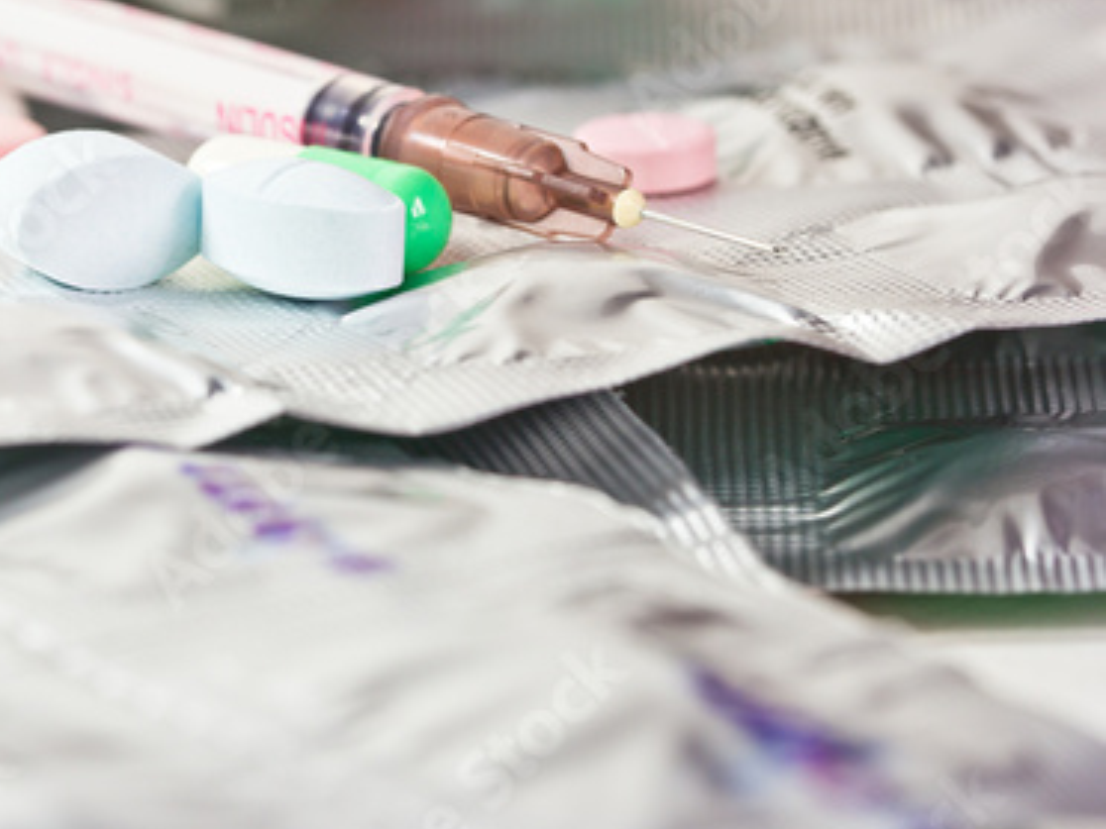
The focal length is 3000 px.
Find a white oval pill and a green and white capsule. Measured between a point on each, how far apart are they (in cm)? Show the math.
White oval pill: at (93, 209), depth ≈ 19.3 cm
Green and white capsule: at (370, 167), depth ≈ 19.9 cm
Difference across the image ≈ 1.8 cm
Depth difference = 19.9 − 19.3 = 0.6 cm
Straight-line distance = √(difference across the image² + depth difference²) = √(1.8² + 0.6²) = 1.9 cm
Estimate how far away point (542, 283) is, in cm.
18.9
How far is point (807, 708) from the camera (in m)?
0.15
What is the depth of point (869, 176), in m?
0.22
